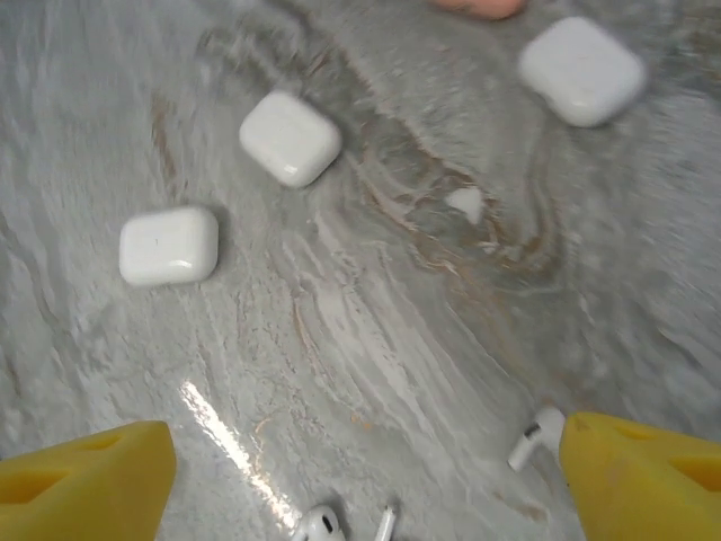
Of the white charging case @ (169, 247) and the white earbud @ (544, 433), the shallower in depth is the white earbud.
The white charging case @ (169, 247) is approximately 5.8 centimetres in width.
